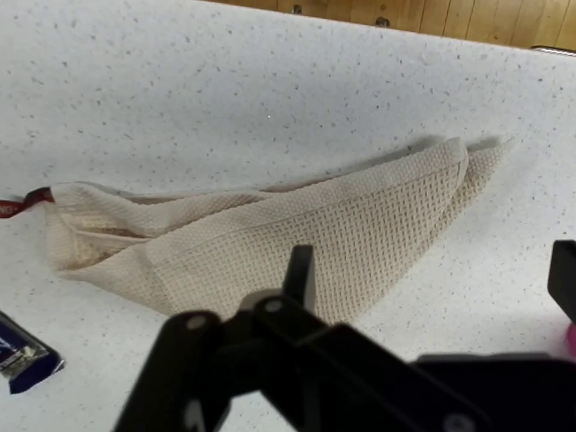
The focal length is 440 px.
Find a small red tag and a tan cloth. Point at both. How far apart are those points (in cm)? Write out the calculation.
Small red tag: pixel (6, 209), depth: about 31.3 cm
Tan cloth: pixel (182, 251), depth: about 30.5 cm
Offset in the image plane: about 13.2 cm
Depth offset = 31.3 - 30.5 = 0.8 cm
Total distance = sqrt(offset in the image plane^2 + depth offset^2) = sqrt(13.2^2 + 0.8^2) = 13.2 cm
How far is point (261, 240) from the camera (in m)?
0.311
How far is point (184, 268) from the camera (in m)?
0.311
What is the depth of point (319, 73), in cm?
28.3
